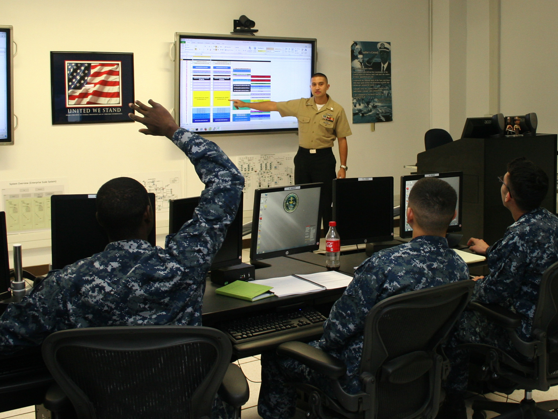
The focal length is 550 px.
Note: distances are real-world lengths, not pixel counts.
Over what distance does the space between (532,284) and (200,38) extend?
11.7 ft

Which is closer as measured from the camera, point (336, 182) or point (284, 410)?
point (284, 410)

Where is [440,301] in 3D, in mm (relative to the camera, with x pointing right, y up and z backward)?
(503, -287, -1730)

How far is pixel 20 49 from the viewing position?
4.21 metres

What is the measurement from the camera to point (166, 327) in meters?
1.32

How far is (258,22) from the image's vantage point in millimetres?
5220

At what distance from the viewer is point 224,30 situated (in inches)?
199

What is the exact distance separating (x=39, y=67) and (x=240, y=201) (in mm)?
3019

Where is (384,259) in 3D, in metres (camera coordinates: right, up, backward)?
(0.34, -0.16, -1.78)

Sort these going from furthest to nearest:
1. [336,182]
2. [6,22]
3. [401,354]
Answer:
1. [6,22]
2. [336,182]
3. [401,354]

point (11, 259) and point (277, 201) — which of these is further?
point (11, 259)

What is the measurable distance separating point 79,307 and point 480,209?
308 cm

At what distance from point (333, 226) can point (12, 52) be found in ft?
9.45

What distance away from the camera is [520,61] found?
231 inches

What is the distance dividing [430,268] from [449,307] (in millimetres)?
137

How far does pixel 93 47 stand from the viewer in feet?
14.7

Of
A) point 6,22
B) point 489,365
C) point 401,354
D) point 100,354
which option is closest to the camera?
point 100,354

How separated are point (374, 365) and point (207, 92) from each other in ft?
12.1

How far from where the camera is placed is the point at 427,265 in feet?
5.91

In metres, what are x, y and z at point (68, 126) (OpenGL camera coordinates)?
(-1.71, 0.67, -4.46)

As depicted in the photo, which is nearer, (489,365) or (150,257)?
(150,257)

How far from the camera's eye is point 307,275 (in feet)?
8.57

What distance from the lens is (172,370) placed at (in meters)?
1.42
